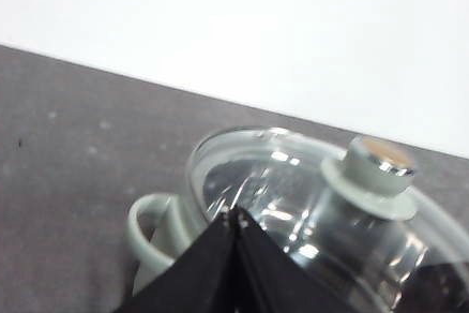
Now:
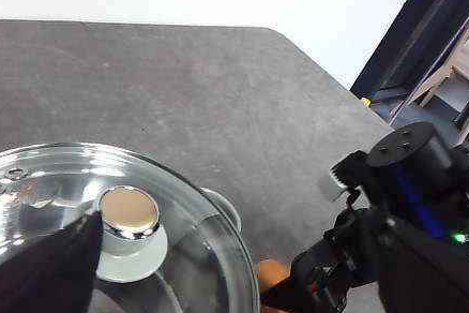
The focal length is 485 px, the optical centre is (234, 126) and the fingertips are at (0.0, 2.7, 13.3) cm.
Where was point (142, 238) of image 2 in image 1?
[397, 175]
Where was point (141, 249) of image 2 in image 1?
[390, 197]
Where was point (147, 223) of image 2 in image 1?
[402, 166]
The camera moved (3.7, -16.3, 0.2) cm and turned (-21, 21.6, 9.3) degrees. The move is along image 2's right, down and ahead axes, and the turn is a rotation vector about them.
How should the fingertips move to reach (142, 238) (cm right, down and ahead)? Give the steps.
In image 1: (397, 175)
Lens distortion: small
With the camera's turn undone = (397, 175) rotated by (21, -21.6, -9.3) degrees = (201, -17)
Disparity in y = -17 - 238 = -255 px
Pixels from centre = -17 - 126 = -143 px
Depth = (focal length * move down - pixels from centre * move ahead) / disparity = (485 * (-16.3) - (-143) * 0.2) / (-255) = (-7905.5 - (-28.6)) / (-255) = -7876.9 / (-255) = 30.9 cm
Right of the camera = (x - centre x) * depth / focal length = (142 - 234) * 30.9 / 485 = -5.9 cm
Down from the camera = (y - centre y) * depth / focal length = (238 - 126) * 30.9 / 485 = 7.1 cm
Offset = (right, down, depth) - fingertips = (-5.9, 7.1, 30.9) - (0.0, 2.7, 13.3) = (-5.9, 4.4, 17.6) cm
Is that point where the fingertips would close? no
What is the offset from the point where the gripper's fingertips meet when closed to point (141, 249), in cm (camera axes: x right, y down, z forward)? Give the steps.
In image 1: (390, 197)
Lens distortion: small
With the camera's turn undone = (390, 197) rotated by (21, -21.6, -9.3) degrees = (197, 6)
Disparity in y = 6 - 249 = -243 px
Pixels from centre = 6 - 126 = -120 px
Depth = (focal length * move down - pixels from centre * move ahead) / disparity = (485 * (-16.3) - (-120) * 0.2) / (-243) = (-7905.5 - (-24)) / (-243) = -7881.5 / (-243) = 32.4 cm
Right of the camera = (x - centre x) * depth / focal length = (141 - 234) * 32.4 / 485 = -6.2 cm
Down from the camera = (y - centre y) * depth / focal length = (249 - 126) * 32.4 / 485 = 8.2 cm
Offset = (right, down, depth) - fingertips = (-6.2, 8.2, 32.4) - (0.0, 2.7, 13.3) = (-6.2, 5.5, 19.1) cm
Is that point where the fingertips would close? no
